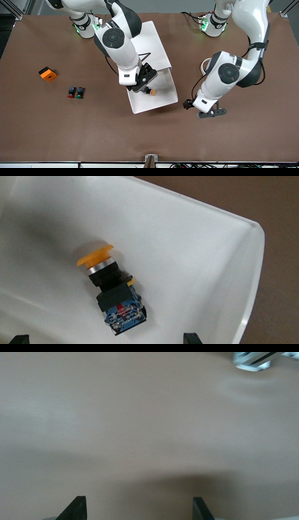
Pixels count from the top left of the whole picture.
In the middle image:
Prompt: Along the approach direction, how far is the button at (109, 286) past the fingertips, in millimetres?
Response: 77

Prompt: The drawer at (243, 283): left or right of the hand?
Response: right

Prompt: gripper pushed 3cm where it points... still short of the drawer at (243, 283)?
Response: Yes

